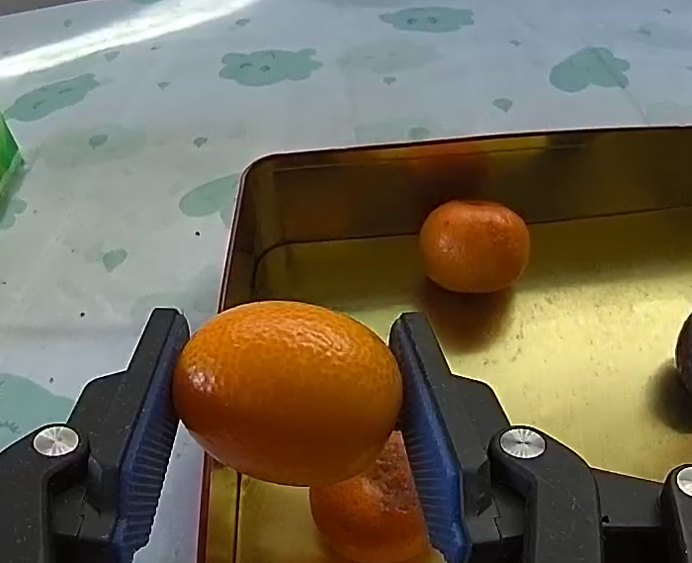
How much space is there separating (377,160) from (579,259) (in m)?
0.097

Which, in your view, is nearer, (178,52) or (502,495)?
(502,495)

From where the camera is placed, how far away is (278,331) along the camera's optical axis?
0.103 meters

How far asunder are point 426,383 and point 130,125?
11.35 inches

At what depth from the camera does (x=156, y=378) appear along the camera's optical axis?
98mm

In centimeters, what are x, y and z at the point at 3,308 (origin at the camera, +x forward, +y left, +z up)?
(24.0, 15.0, -1.7)

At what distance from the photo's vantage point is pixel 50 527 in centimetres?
6.6

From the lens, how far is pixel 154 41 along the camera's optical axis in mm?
398

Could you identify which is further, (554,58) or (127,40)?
(127,40)

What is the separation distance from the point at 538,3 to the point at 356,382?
1.339 feet

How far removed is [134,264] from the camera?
0.257 m

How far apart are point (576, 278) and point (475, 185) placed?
0.190ft

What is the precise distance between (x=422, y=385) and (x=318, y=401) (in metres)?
0.018

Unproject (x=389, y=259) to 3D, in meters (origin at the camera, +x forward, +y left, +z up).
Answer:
(0.252, -0.018, 0.009)

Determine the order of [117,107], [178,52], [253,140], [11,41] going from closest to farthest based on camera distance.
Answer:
1. [253,140]
2. [117,107]
3. [178,52]
4. [11,41]

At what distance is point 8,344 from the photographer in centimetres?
22.8

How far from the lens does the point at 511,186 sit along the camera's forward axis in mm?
243

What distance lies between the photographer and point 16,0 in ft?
1.891

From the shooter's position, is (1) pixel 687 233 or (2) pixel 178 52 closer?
(1) pixel 687 233

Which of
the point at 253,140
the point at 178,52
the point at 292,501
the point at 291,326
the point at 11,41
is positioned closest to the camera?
the point at 291,326

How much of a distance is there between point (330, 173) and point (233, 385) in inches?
5.75

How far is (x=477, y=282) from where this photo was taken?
22.0 centimetres

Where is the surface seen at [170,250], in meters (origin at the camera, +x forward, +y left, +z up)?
(0.262, 0.077, 0.012)
